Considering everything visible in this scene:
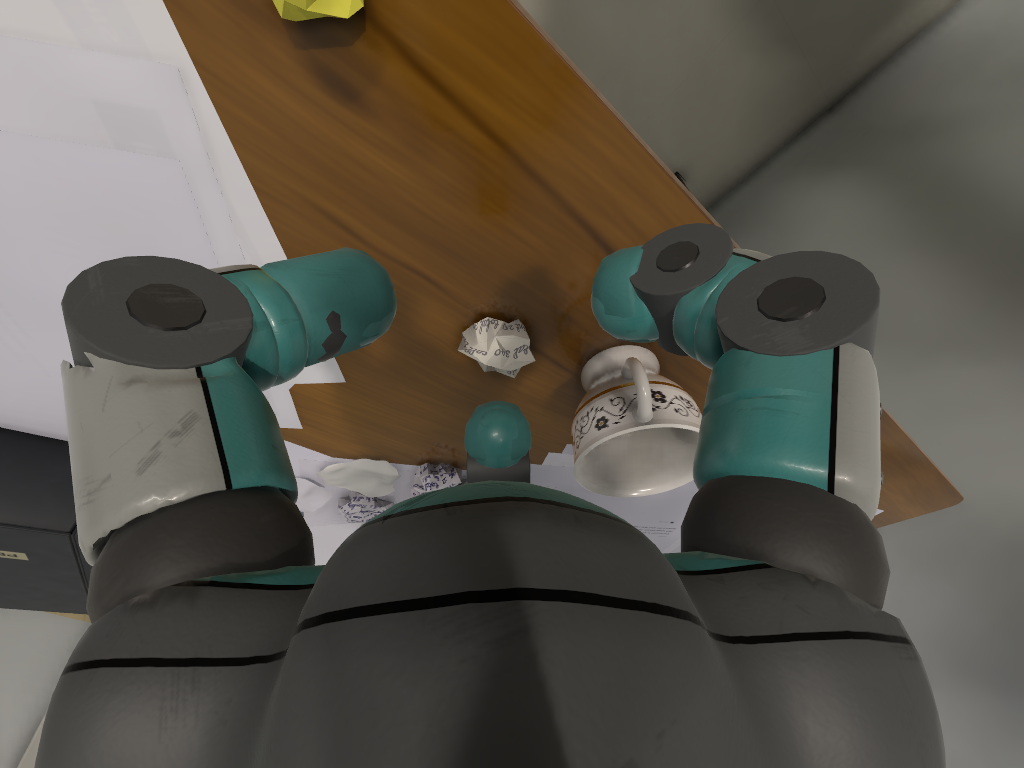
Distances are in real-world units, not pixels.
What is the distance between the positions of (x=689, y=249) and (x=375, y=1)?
0.412 feet

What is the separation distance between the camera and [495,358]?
8.78 inches

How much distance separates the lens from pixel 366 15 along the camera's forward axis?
0.134 meters

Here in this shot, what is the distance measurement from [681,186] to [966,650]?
1.945 ft

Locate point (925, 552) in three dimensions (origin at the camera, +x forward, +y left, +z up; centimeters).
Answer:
(49.7, -47.3, -19.3)

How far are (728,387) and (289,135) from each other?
6.82 inches

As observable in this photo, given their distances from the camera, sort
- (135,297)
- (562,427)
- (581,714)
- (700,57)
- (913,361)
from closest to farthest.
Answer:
1. (581,714)
2. (135,297)
3. (562,427)
4. (913,361)
5. (700,57)

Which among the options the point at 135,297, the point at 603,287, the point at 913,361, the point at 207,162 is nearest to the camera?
the point at 135,297

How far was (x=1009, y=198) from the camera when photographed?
22.29 inches

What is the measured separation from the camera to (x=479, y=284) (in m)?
0.213

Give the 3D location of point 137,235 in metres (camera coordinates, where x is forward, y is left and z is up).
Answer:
(0.185, 0.160, 0.063)

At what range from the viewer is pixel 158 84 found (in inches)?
5.70

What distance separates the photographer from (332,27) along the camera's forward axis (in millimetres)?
136

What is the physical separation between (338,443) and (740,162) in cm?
99.3

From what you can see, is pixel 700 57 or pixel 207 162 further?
pixel 700 57

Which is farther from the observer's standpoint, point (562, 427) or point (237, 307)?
point (562, 427)

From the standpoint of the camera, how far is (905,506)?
446mm

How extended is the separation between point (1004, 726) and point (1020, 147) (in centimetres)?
69.5

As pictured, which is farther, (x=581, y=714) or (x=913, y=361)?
(x=913, y=361)

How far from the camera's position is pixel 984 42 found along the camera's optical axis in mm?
667

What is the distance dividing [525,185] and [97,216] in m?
0.176

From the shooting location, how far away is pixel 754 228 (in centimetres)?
86.7

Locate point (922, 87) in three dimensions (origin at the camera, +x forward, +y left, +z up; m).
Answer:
(0.715, -0.676, 0.488)
